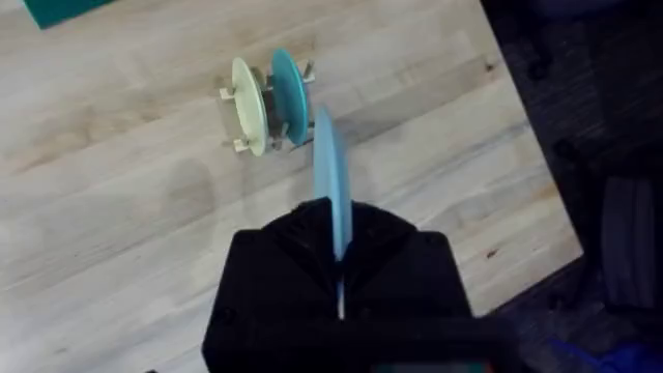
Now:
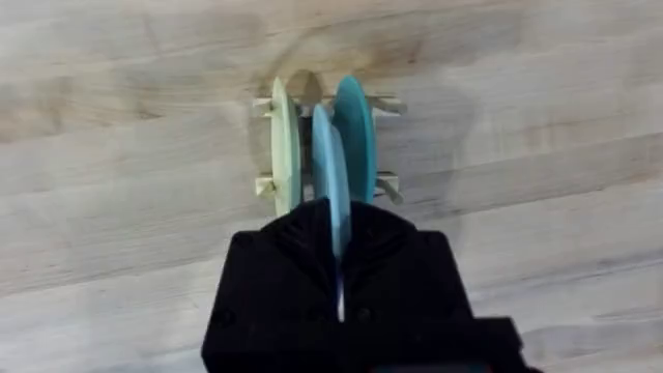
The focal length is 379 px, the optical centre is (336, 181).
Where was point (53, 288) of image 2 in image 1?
[99, 264]
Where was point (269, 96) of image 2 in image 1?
[229, 85]
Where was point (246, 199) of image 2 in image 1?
[230, 159]
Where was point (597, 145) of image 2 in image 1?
[440, 74]
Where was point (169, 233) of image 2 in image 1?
[180, 198]
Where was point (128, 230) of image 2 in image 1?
[150, 203]
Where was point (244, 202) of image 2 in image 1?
[230, 161]
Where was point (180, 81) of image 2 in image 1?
[168, 91]
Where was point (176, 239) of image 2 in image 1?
[187, 201]
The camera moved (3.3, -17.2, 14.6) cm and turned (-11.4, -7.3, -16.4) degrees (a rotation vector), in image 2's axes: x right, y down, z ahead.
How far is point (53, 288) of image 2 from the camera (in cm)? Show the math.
Match in image 1: (99, 264)
Lens distortion: small
Without the rotation = (99, 264) rotated by (11.4, 7.3, 16.4) degrees = (160, 127)
Disparity in y = 127 - 288 = -161 px
Pixels from centre = 127 - 181 = -54 px
Depth = (focal length · move down - pixels from centre · move ahead) / disparity = (379 · (-17.2) - (-54) · 14.6) / (-161) = (-6518.8 - (-788.4)) / (-161) = -5730.4 / (-161) = 35.6 cm
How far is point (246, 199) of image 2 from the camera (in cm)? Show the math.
Match in image 1: (230, 159)
Lens distortion: small
Without the rotation = (230, 159) rotated by (11.4, 7.3, 16.4) degrees = (298, 61)
Disparity in y = 61 - 199 = -138 px
Pixels from centre = 61 - 181 = -120 px
Depth = (focal length · move down - pixels from centre · move ahead) / disparity = (379 · (-17.2) - (-120) · 14.6) / (-138) = (-6518.8 - (-1752)) / (-138) = -4766.8 / (-138) = 34.5 cm
